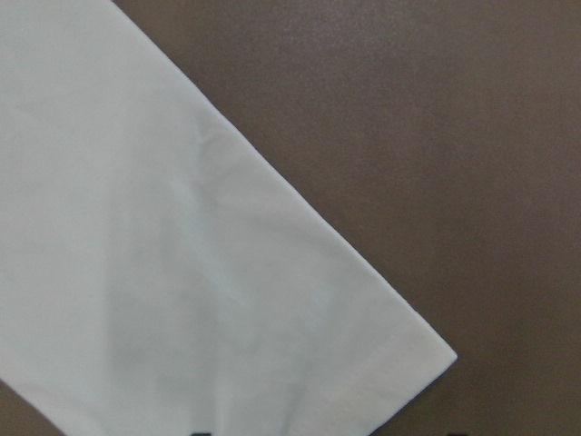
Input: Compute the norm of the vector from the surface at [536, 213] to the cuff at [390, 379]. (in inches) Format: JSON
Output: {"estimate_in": 3.2}
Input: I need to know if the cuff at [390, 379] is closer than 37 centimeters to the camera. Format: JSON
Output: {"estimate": true}
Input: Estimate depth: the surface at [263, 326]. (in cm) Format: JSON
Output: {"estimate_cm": 15.5}
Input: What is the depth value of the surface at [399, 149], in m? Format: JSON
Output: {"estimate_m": 0.159}
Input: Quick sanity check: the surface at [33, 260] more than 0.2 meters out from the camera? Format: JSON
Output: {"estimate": false}
